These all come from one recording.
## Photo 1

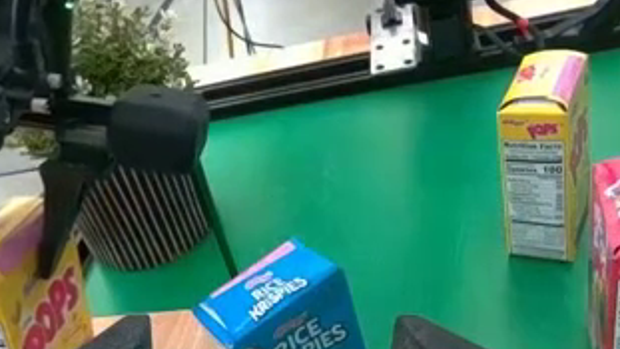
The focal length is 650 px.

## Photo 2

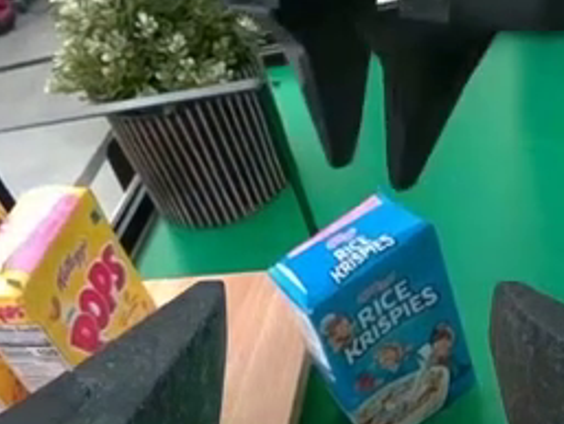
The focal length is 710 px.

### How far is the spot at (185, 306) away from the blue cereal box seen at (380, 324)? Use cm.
25.5cm

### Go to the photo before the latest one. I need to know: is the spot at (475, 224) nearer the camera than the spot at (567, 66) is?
No

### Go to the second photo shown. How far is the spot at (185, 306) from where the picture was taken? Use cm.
9.6cm

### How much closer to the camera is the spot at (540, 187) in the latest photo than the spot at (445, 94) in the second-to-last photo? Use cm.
19.9cm

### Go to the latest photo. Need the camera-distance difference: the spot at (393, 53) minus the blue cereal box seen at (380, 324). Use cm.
-10.3cm

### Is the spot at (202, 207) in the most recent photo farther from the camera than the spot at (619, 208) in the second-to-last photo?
Yes

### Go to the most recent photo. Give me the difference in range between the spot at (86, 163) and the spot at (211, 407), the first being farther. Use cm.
238.5cm

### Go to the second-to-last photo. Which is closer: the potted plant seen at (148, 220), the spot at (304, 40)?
The potted plant seen at (148, 220)

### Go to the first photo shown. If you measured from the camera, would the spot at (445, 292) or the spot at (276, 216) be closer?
The spot at (445, 292)

